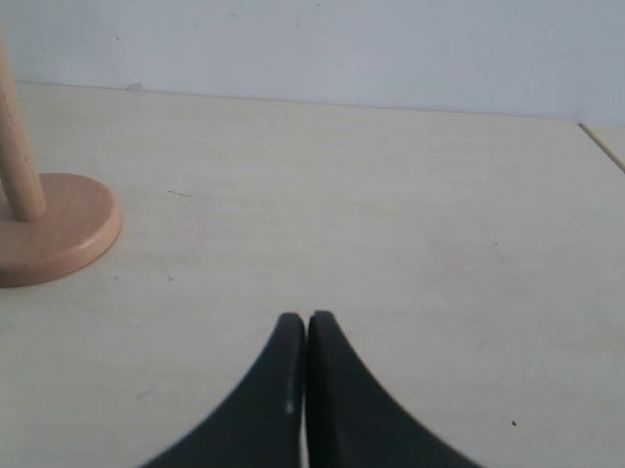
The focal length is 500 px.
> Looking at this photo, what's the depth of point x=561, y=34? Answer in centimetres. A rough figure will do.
around 60 cm
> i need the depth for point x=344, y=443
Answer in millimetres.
around 68 mm
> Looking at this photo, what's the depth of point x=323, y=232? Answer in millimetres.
around 435 mm
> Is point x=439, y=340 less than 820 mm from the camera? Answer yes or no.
yes
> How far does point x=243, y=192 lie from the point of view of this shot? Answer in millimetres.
around 479 mm
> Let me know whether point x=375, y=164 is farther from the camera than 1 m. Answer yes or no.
no
